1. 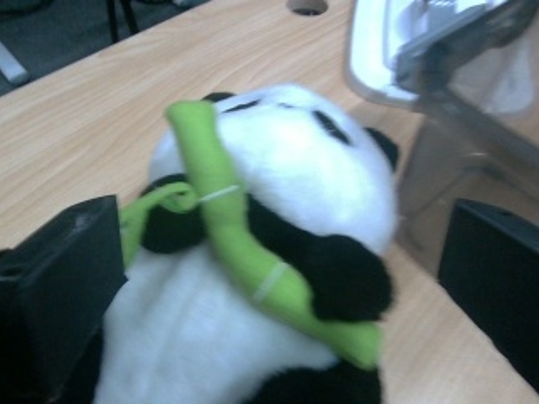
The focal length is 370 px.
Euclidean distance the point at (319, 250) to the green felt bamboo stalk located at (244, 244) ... 2.8 centimeters
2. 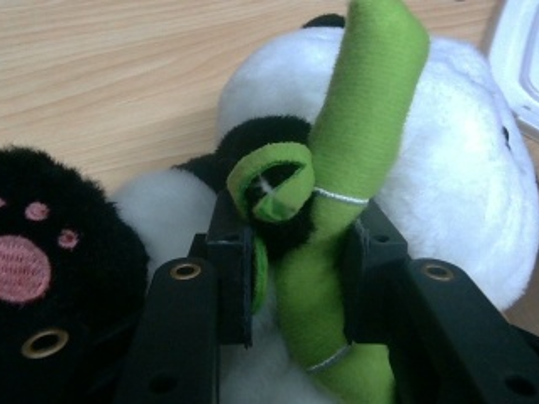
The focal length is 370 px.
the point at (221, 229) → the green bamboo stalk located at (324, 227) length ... 2.4 centimeters
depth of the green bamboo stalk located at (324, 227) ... 8.7 centimeters
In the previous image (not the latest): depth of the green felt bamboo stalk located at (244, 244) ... 13.5 centimeters
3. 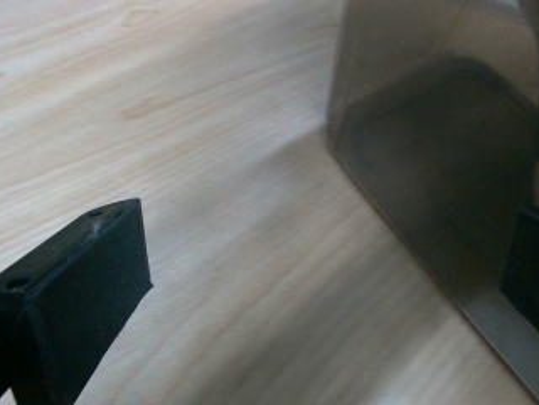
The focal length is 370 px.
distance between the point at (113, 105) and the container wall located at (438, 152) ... 14.6 centimeters
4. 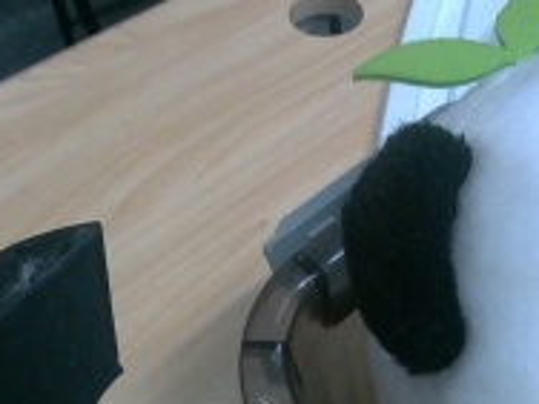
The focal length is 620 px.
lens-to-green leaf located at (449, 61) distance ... 14.1 centimeters
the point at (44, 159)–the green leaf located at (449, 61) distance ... 27.3 centimeters
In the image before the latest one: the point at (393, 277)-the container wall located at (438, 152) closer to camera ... the container wall located at (438, 152)
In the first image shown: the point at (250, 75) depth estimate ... 36.1 centimeters
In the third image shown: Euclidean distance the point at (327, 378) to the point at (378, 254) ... 5.4 centimeters
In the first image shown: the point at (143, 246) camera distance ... 14.3 centimeters
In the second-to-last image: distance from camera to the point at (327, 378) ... 13.1 centimeters
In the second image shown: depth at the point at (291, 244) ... 9.0 centimeters
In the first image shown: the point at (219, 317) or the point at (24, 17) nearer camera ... the point at (219, 317)
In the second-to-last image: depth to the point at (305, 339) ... 13.6 centimeters
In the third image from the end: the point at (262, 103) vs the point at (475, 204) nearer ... the point at (475, 204)
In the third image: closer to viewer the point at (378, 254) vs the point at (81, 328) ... the point at (81, 328)
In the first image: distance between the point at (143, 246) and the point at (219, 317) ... 4.2 centimeters
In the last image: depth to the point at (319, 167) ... 33.6 centimeters
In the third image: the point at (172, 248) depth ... 14.8 centimeters
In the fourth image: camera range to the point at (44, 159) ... 36.0 centimeters
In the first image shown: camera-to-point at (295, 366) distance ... 12.8 centimeters
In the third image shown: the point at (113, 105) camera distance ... 17.7 centimeters
